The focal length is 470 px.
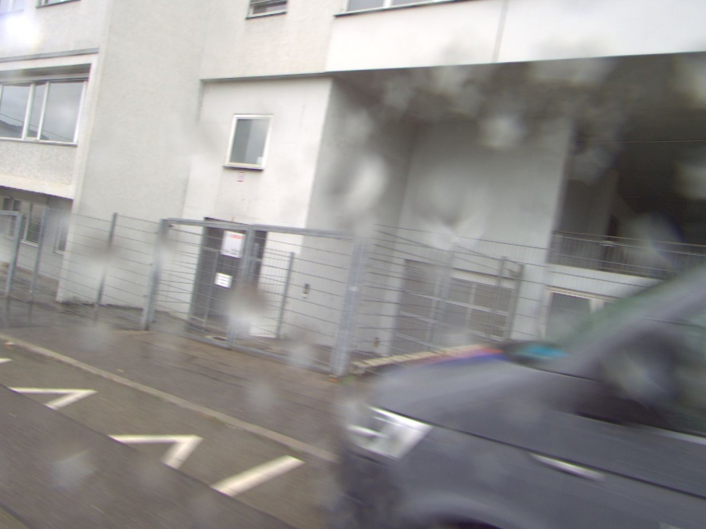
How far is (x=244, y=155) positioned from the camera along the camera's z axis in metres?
13.0

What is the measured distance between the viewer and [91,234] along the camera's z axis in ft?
40.0

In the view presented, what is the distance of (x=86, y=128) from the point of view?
12.0 meters

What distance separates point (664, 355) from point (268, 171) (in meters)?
11.9

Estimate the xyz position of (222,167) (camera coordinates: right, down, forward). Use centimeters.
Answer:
(-384, -272, 1346)

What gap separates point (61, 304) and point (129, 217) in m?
2.87

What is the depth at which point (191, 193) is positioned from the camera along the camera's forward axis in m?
13.9

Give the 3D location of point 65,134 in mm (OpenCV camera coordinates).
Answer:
(-13514, -5849, 21136)

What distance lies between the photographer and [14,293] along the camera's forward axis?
10778 millimetres

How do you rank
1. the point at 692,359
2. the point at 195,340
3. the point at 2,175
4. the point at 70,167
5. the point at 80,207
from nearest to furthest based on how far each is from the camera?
the point at 692,359 < the point at 195,340 < the point at 80,207 < the point at 70,167 < the point at 2,175

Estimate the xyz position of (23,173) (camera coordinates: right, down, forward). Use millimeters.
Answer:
(-10332, -2749, 13985)

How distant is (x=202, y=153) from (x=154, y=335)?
727 cm

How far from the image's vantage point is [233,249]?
7924mm

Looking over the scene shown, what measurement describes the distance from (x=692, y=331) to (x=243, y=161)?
12647 mm

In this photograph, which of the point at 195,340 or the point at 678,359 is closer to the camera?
the point at 678,359

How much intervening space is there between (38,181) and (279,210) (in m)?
7.78

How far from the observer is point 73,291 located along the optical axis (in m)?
12.0

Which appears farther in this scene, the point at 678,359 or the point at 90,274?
the point at 90,274

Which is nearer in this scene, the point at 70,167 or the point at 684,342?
the point at 684,342

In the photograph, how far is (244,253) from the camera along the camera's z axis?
25.6 ft

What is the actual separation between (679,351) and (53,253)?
18.7m

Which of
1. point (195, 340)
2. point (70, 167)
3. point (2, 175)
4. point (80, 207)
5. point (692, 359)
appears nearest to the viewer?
point (692, 359)

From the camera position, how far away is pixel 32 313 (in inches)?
410
